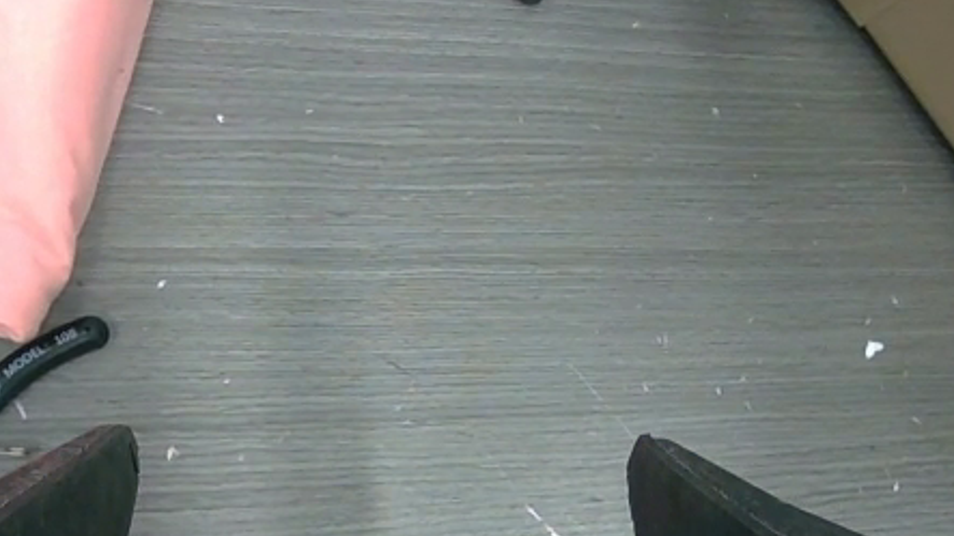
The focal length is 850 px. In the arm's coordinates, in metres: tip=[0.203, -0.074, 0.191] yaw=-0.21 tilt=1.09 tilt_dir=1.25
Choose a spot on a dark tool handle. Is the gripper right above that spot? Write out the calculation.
Dark tool handle: at (82, 336)
Where the gripper would land: (291, 484)
Gap right in the picture ~ -0.078 m
Gap up in the picture ~ 0.051 m
Picture right, in the arm's axes = (cos(yaw), sin(yaw)) = (cos(-0.21), sin(-0.21)) = (0.978, -0.208)
Picture up, in the arm's axes = (-sin(yaw), cos(yaw)) = (0.208, 0.978)
Move = gap right * picture right + gap up * picture up = -0.078 * (0.978, -0.208) + 0.051 * (0.208, 0.978) = (-0.066, 0.066) m
Goal = tip + move = (0.203, -0.074) + (-0.066, 0.066) = (0.137, -0.008) m
Length of the move = sqrt((-0.066)**2 + 0.066**2) = 0.093 m
Lined up (within 0.02 m)? 0.093 >= 0.02, so no
